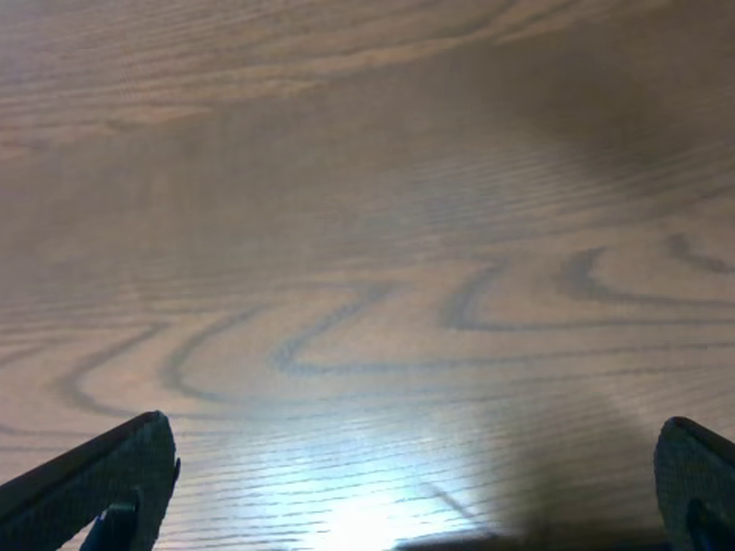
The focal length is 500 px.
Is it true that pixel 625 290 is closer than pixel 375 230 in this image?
Yes

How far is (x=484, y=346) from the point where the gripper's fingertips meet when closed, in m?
0.284

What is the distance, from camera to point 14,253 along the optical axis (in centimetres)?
47.2

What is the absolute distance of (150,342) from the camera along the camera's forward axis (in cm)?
43.0

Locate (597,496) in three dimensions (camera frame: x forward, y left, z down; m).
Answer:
(0.337, -0.163, 0.156)

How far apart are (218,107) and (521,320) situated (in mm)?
314

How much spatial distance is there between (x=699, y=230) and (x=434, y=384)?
22.5cm

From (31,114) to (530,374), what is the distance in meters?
0.505

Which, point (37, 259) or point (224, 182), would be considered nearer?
point (224, 182)

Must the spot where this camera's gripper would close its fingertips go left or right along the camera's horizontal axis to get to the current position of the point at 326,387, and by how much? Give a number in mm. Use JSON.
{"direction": "left", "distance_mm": 38}

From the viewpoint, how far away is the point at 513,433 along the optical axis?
35.5cm

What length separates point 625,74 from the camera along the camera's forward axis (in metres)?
0.366

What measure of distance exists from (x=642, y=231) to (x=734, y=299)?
3.08 inches

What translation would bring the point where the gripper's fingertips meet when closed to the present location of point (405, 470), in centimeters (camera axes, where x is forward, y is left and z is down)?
(27.5, -2.1, 11.1)

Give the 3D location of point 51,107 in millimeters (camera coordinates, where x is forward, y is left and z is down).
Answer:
(484, 292, -156)

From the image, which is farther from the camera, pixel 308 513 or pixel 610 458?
pixel 308 513

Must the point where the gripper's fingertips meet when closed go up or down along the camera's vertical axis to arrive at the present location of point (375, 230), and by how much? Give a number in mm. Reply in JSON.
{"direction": "up", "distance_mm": 70}

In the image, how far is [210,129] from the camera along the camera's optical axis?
44.2 cm

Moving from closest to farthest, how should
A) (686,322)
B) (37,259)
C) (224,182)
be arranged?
(686,322), (224,182), (37,259)

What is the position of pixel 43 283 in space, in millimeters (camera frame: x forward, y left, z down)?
(461, 284, 7)

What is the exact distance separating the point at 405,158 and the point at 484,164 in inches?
2.51

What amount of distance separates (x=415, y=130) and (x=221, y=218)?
7.00 inches

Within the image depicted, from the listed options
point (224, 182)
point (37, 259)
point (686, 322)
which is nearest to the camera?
point (686, 322)

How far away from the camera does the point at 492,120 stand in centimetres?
38.6

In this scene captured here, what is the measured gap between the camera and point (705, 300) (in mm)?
334

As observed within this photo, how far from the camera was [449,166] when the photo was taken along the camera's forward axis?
389mm

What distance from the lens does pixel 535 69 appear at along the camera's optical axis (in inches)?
15.07
